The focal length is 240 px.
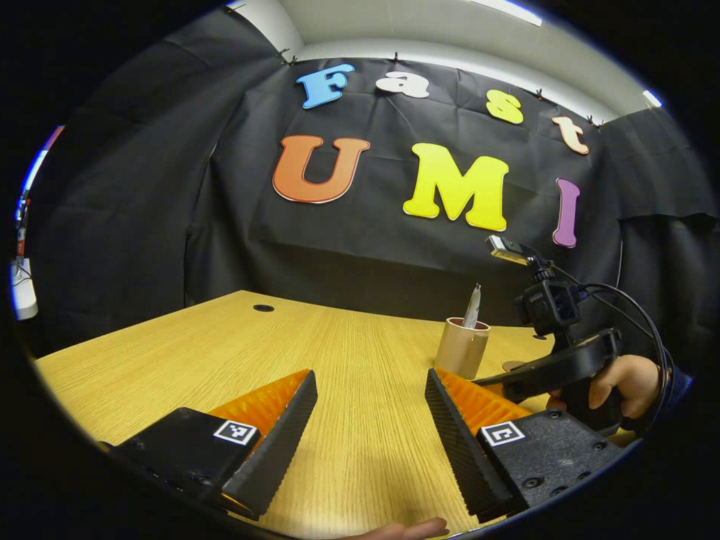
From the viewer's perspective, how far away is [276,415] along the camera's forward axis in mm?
88

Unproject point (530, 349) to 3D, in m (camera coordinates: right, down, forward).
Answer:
(0.414, 0.222, 0.448)

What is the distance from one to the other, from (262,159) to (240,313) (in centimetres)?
57.2

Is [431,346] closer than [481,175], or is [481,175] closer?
[431,346]

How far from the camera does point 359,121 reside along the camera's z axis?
72.3 centimetres

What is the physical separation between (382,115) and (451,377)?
3.086ft

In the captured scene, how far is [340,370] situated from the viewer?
317 millimetres

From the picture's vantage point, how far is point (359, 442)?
168mm

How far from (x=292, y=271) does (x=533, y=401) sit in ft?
2.277

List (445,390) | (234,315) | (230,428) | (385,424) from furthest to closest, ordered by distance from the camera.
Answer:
(234,315)
(385,424)
(445,390)
(230,428)

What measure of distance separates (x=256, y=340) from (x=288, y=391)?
294 millimetres

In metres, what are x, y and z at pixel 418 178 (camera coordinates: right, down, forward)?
(0.184, -0.335, 0.701)

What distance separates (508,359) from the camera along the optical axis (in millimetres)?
395

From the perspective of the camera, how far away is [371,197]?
70.9 centimetres

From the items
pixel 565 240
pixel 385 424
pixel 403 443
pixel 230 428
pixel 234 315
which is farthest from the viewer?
pixel 565 240

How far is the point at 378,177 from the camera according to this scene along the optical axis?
711mm

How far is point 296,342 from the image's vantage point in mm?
394

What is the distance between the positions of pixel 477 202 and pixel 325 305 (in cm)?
61.3

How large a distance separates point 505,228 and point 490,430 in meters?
0.794

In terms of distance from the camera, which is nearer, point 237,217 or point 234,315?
point 234,315

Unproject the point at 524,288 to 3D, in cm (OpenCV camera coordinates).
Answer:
(56.9, 7.0, 69.0)

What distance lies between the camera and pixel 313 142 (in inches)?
28.21
